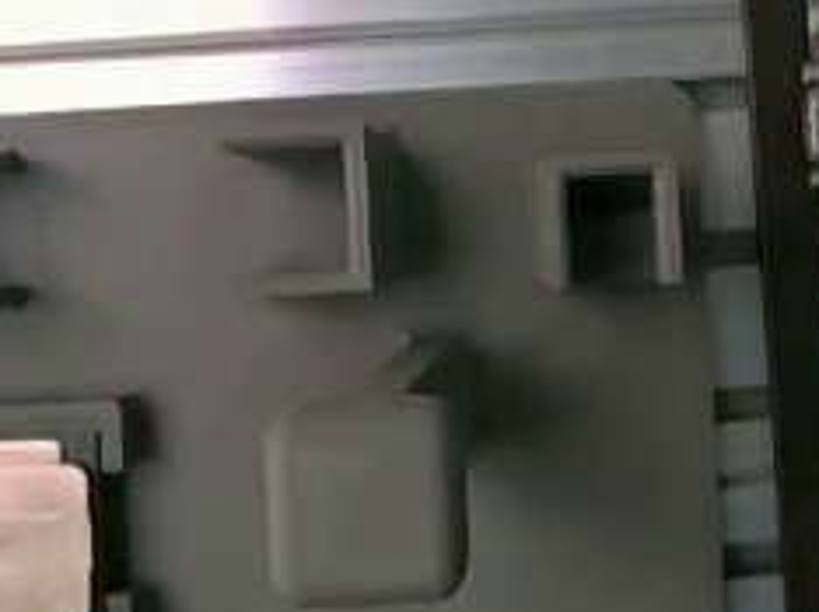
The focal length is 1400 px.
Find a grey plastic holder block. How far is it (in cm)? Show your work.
Pixel: (607, 211)
Opposite edges: (537, 222), (680, 222)
Size in pixels = 680 - 537 = 143 px
Physical size ≈ 3.2 cm
Distance from the camera = focal length × physical size / size in pixels = 1400 × 3.2 / 143 = 31.3 cm
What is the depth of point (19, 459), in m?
0.330
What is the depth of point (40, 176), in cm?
34.7
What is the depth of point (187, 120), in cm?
34.8
